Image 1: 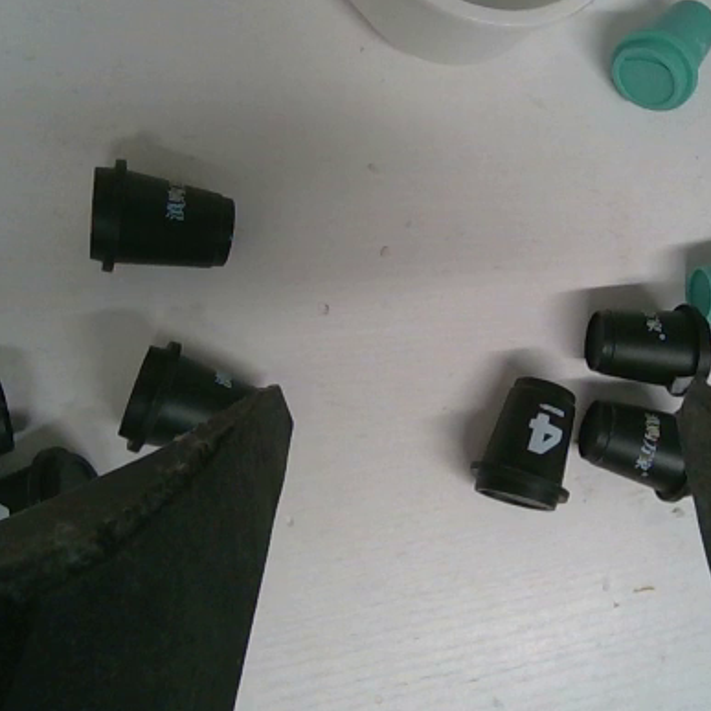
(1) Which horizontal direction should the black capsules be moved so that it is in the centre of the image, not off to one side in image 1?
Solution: left
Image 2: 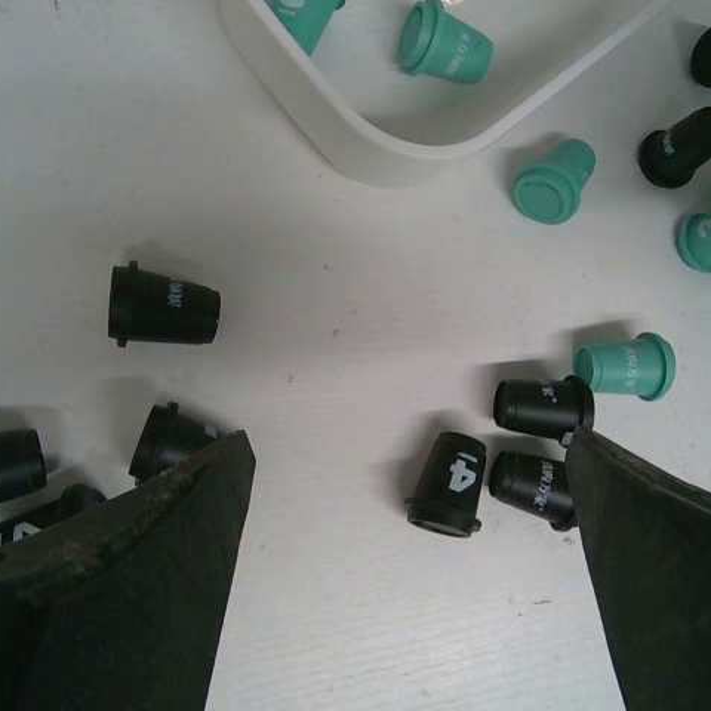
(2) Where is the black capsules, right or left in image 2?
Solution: left
